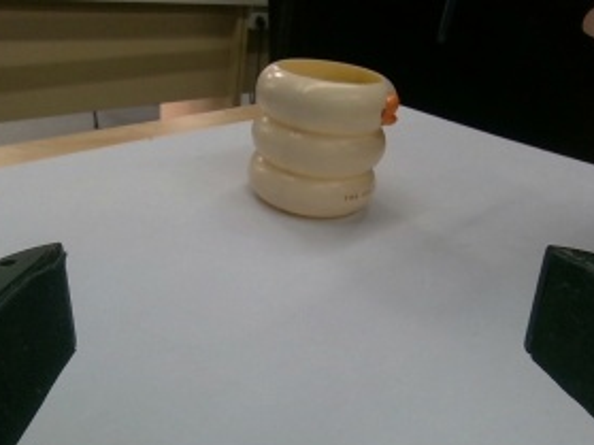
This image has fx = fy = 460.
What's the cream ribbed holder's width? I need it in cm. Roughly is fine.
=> 10
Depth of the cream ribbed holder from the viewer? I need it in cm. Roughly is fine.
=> 32
